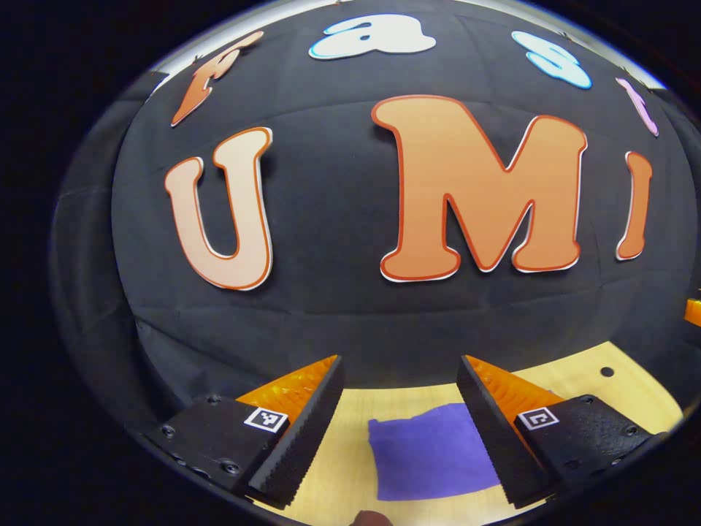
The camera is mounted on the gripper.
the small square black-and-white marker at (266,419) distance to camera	6.6 cm.
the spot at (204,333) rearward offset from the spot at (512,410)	44.5 cm.
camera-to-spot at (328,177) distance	31.3 cm.
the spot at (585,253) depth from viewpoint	27.7 cm.
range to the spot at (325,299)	40.1 cm.
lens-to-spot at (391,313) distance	39.9 cm.
